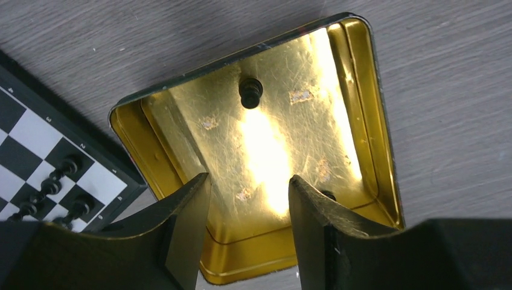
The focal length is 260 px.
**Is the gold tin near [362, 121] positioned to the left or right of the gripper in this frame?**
Right, judging by the image.

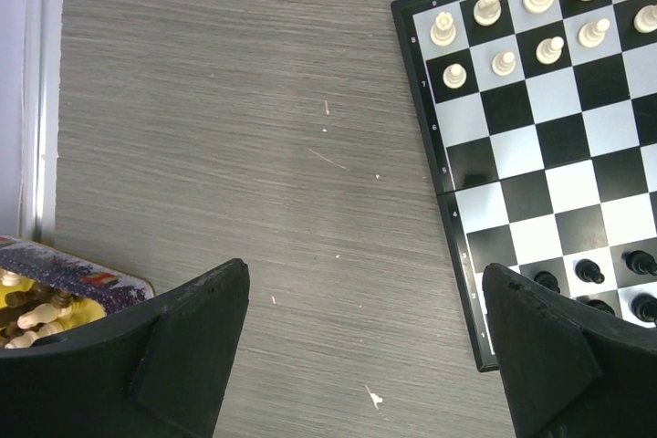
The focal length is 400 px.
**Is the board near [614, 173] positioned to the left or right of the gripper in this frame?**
Right, judging by the image.

